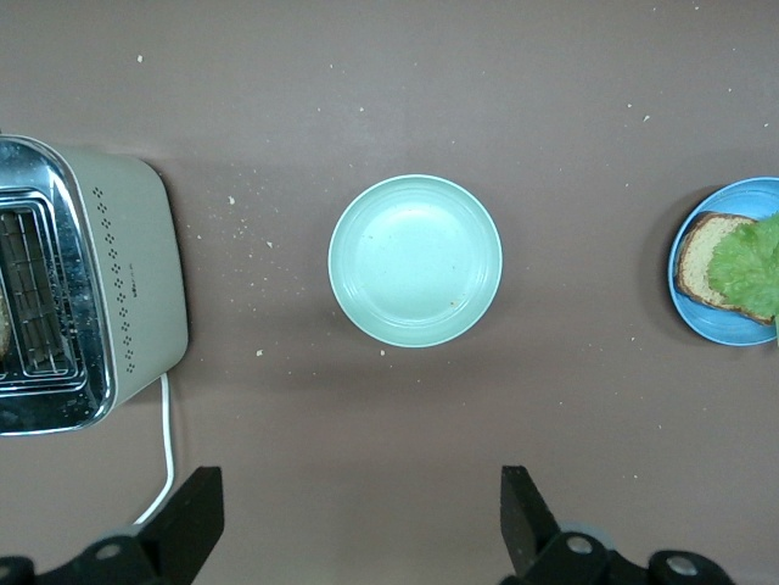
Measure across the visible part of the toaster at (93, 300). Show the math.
Physical size ≈ 24.1 cm
Edges: (93, 150), (93, 423)
Size in the image = 423 - 150 = 273 px
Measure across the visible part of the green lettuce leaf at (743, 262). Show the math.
Physical size ≈ 9.5 cm
Edges: (743, 224), (743, 307)
Size in the image = 307 - 224 = 83 px
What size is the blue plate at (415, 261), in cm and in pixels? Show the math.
Physical size ≈ 19.8 cm
Edges: (329, 261), (502, 261)
Size in the image = 502 - 329 = 173 px
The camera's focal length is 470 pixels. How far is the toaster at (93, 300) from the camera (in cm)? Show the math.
Distance = focal length * physical size / size in the image = 470 * 24.1 / 273 = 41.5 cm
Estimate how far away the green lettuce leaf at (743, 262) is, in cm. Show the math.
Distance = focal length * physical size / size in the image = 470 * 9.5 / 83 = 53.8 cm
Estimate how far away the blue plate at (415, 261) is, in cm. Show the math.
Distance = focal length * physical size / size in the image = 470 * 19.8 / 173 = 53.8 cm
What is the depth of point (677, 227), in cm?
55.6
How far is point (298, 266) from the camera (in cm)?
55.9
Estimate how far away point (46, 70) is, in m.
0.512
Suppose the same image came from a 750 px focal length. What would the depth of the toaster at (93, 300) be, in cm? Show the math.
Distance = focal length * physical size / size in the image = 750 * 24.1 / 273 = 66.2 cm
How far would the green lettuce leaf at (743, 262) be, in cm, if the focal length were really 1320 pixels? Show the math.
Distance = focal length * physical size / size in the image = 1320 * 9.5 / 83 = 151.1 cm
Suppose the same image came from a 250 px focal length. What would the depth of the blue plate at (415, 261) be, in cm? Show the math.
Distance = focal length * physical size / size in the image = 250 * 19.8 / 173 = 28.6 cm
